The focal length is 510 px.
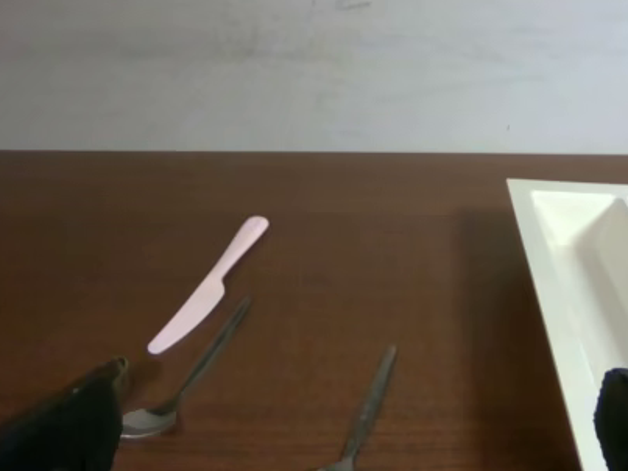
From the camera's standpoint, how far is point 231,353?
343 mm

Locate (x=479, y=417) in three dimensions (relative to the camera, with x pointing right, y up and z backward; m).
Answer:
(0.095, -0.104, -0.284)

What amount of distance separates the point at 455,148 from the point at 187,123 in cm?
32.4

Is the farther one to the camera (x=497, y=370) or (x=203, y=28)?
(x=203, y=28)

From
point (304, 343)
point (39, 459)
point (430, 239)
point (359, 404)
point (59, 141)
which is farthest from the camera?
point (59, 141)

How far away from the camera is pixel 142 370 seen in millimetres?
336

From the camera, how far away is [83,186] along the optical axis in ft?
1.884

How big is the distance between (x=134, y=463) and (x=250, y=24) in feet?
1.461

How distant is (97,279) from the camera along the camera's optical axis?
1.391ft

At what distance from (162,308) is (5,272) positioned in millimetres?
153

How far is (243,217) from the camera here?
0.496 m

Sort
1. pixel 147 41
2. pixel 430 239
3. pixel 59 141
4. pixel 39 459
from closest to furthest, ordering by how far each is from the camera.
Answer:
1. pixel 39 459
2. pixel 430 239
3. pixel 147 41
4. pixel 59 141

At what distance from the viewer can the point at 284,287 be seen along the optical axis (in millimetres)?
399

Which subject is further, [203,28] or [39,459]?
[203,28]

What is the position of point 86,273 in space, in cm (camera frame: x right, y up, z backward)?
(-18.4, -3.1, -43.1)

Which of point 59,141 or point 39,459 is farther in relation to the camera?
point 59,141

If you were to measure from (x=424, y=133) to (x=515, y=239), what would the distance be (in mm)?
207

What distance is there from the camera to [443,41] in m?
0.536

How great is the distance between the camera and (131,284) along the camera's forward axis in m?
0.415

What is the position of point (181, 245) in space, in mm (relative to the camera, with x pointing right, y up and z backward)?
(-115, -9, -459)

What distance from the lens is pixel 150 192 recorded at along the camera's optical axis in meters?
0.554

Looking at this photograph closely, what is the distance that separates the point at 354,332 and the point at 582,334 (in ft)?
0.514

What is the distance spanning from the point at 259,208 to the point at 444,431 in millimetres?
297
